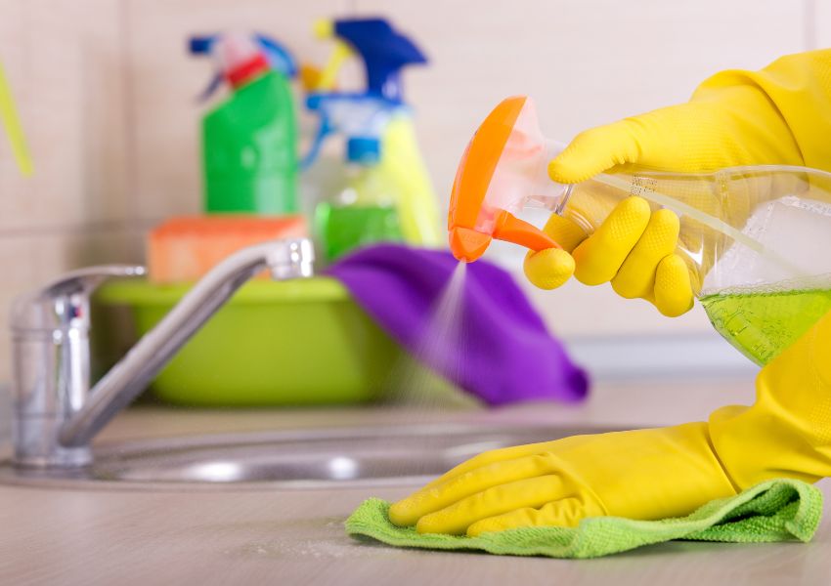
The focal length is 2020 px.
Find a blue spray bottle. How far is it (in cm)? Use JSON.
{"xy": [381, 122], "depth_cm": 197.0}
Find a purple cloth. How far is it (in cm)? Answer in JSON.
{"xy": [472, 330], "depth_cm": 181.6}
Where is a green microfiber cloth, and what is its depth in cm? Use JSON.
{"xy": [624, 533], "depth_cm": 119.7}
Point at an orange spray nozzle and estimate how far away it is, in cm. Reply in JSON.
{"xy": [493, 188], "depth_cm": 120.1}
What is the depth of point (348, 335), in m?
1.816
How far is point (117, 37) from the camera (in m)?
2.040
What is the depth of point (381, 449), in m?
1.663
